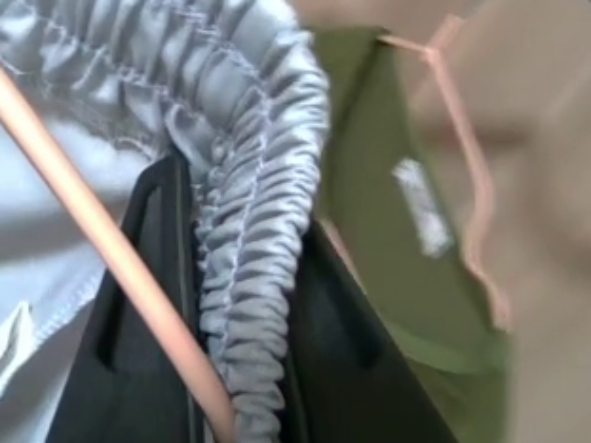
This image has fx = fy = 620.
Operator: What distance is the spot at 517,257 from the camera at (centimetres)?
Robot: 66.8
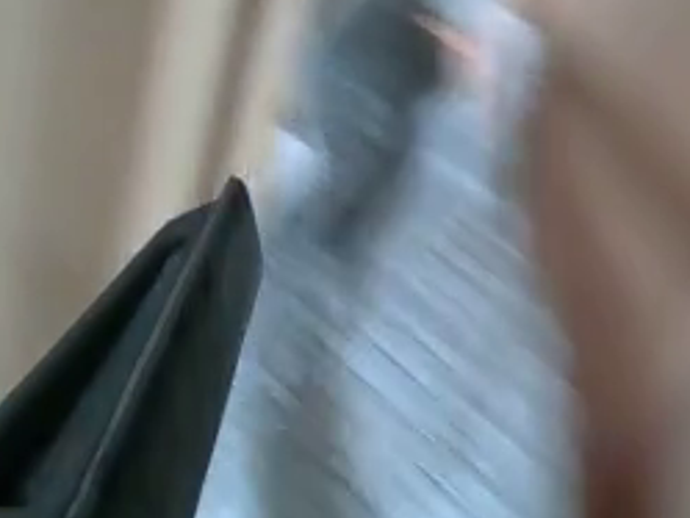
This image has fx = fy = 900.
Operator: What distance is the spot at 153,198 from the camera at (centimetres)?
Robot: 62.2
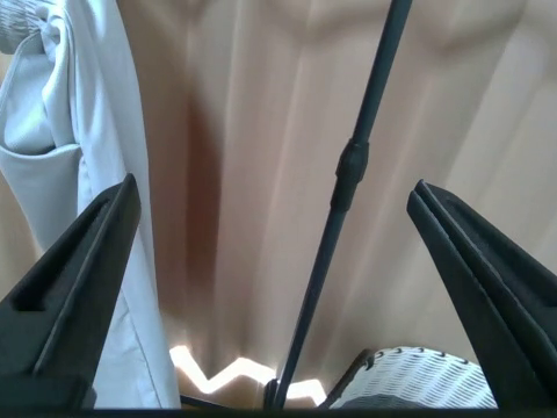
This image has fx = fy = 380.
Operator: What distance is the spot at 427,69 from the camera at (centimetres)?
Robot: 60.3
